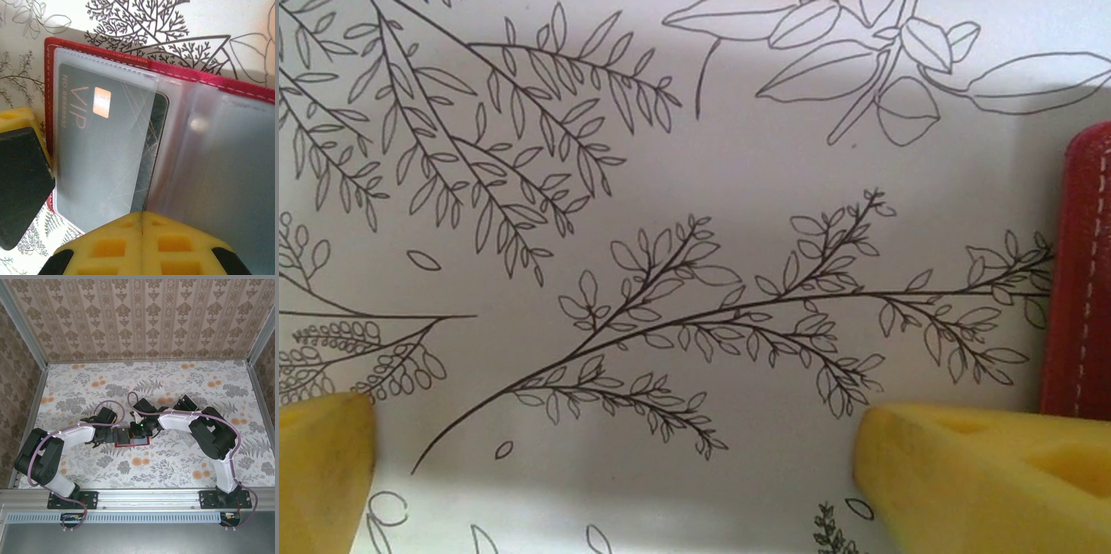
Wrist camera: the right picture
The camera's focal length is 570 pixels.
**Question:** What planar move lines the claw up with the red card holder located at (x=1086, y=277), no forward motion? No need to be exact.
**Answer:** Right by 6 centimetres, then up by 3 centimetres.

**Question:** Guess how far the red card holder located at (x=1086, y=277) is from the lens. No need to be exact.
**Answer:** About 8 centimetres.

